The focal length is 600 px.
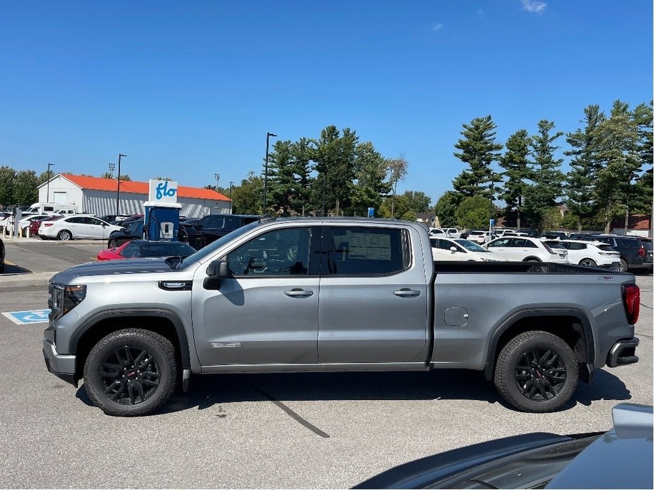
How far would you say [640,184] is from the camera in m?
57.9

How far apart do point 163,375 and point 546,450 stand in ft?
11.9

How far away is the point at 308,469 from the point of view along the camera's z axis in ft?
13.9

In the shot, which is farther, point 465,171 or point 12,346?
point 465,171

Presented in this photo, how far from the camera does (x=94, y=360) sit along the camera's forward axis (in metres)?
5.25

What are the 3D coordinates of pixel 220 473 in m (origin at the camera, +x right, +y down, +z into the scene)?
(-0.74, 1.60, 4.16)

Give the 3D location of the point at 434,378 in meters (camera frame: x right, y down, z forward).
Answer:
(1.25, 1.55, 6.93)

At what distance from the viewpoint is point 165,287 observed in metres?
5.30

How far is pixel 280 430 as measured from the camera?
5059 mm

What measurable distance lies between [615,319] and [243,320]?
140 inches

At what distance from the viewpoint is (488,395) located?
6.30 meters

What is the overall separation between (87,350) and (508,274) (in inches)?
158

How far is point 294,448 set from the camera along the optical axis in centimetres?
466

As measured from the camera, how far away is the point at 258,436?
16.1ft

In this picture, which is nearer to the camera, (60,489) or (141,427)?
(60,489)

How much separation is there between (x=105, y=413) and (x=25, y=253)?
72.2 ft

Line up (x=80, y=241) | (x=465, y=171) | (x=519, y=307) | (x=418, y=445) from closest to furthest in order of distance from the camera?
(x=418, y=445) → (x=519, y=307) → (x=80, y=241) → (x=465, y=171)

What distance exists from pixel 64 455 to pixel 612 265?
2432cm

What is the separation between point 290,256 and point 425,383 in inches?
91.9

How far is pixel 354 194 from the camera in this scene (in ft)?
228

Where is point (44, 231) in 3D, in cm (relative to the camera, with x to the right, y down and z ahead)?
(-1614, -75, 3406)

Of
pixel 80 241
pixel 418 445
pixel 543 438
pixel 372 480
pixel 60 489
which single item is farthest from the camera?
pixel 80 241

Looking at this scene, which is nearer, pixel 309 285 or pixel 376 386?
pixel 309 285
